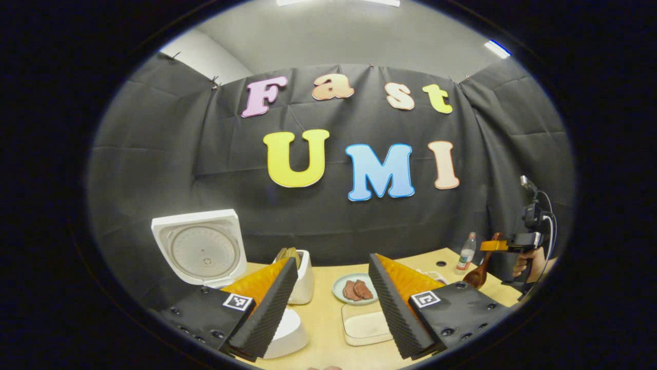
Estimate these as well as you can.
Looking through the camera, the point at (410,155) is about 80.2 cm away.
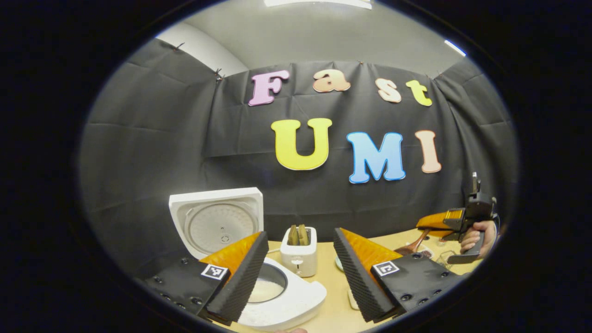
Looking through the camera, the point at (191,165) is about 76.3 cm away.
